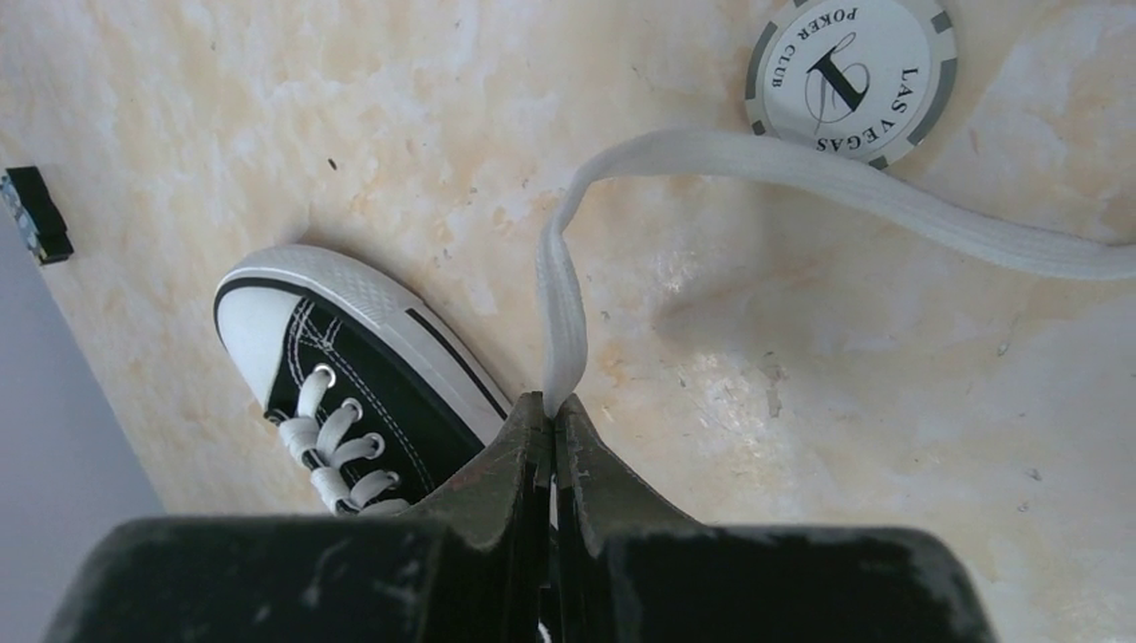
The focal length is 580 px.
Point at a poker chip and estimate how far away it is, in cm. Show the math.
Location: (854, 60)
Endpoints: (746, 84), (953, 84)
Apparent span = 953 - 746 = 207 px
Real span: about 4.0 cm
Distance = focal length * real span / apparent span = 580 * 4.0 / 207 = 11.2 cm
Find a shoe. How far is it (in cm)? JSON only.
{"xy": [381, 398], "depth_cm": 20.8}
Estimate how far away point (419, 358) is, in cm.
20.4
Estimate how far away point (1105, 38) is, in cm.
9.6
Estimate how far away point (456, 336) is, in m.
0.218
